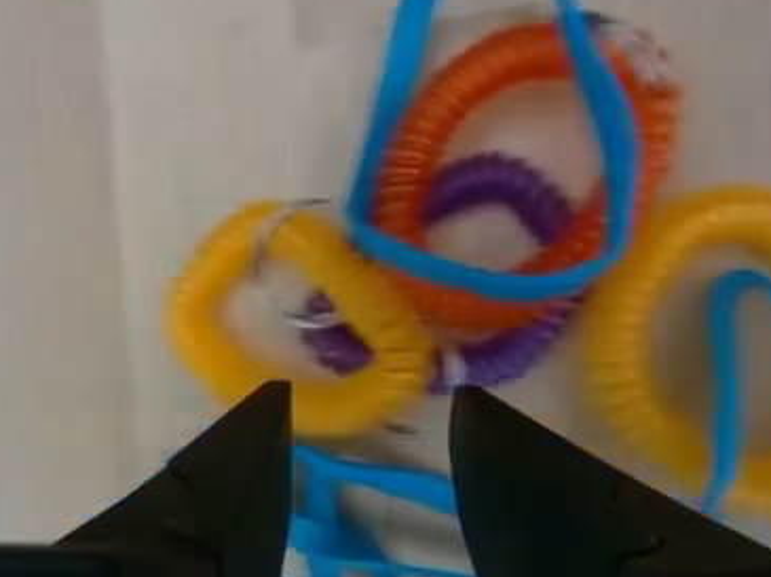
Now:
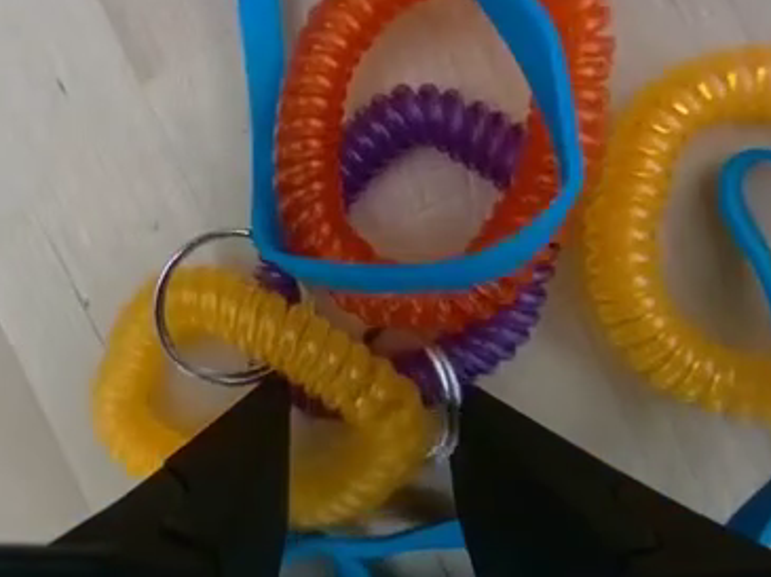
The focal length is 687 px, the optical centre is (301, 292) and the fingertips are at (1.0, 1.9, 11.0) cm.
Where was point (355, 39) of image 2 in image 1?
[479, 89]
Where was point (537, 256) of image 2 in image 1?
[560, 299]
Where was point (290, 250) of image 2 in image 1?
[374, 224]
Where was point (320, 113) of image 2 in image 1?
[431, 134]
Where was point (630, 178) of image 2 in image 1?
[650, 259]
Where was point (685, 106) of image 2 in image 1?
[716, 219]
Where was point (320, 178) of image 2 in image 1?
[414, 183]
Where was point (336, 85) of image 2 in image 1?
[452, 118]
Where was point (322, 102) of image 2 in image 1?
[436, 127]
